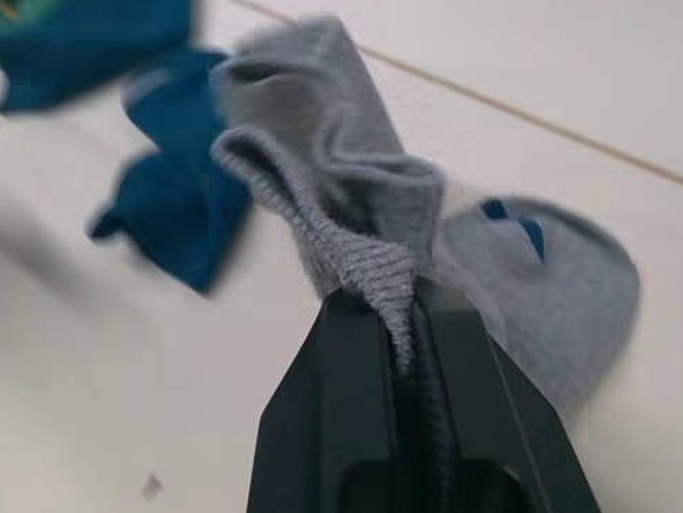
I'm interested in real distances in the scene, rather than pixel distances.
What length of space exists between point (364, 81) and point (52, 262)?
0.606ft

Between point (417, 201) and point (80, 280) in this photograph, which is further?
point (80, 280)

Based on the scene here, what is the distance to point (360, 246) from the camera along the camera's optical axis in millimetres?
84

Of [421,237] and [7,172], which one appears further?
[7,172]

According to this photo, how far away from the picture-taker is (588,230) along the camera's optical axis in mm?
212

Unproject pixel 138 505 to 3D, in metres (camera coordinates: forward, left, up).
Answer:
(0.189, 0.069, -0.085)

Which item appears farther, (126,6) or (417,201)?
(126,6)

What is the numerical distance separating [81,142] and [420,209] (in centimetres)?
28.3

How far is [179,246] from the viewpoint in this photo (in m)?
0.23

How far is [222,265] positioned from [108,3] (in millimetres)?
236

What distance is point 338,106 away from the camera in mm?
139

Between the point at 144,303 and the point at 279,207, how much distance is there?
16.3cm

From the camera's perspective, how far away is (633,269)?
0.657 feet

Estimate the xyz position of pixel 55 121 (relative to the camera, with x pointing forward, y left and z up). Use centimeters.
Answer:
(33.6, 17.9, 8.4)

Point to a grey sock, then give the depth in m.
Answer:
[357, 207], 0.103 m

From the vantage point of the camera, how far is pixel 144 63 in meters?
0.35

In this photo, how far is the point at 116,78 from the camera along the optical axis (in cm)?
34.9

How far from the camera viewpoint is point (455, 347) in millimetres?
68
